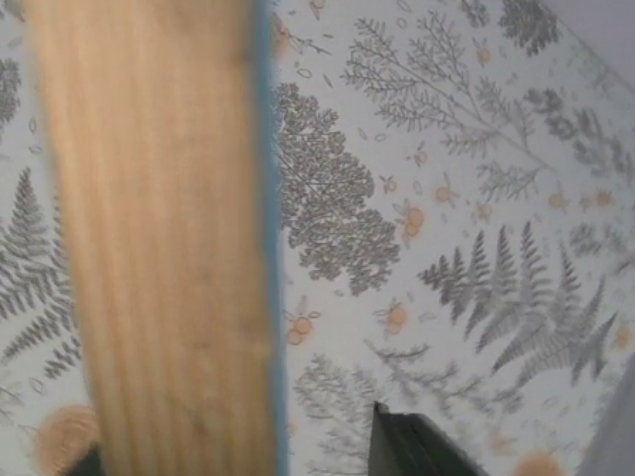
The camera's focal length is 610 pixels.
Is it the spot at pixel (570, 44) or the spot at pixel (294, 120) that's closer to the camera? -> the spot at pixel (294, 120)
what depth is the spot at pixel (33, 201) at
A rough figure will do. -> 29 cm
Is the spot at pixel (588, 422) farther from the camera than the spot at pixel (14, 429)? (yes/no) -> yes
Where along the depth axis is the spot at pixel (435, 459), counting from the camera? A rough figure will do. -> 8 cm
Tell me the distance from the viewpoint to the spot at pixel (537, 124). A rough figure will do. -> 42 cm
